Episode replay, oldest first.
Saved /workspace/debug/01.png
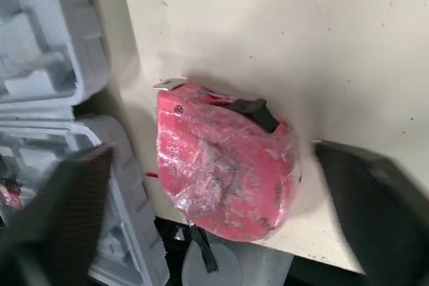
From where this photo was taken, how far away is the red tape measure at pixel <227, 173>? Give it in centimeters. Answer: 10.2
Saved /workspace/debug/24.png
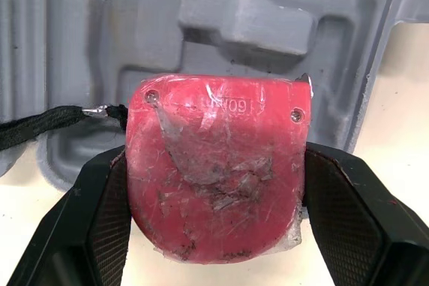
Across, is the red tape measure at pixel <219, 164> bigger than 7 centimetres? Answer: No
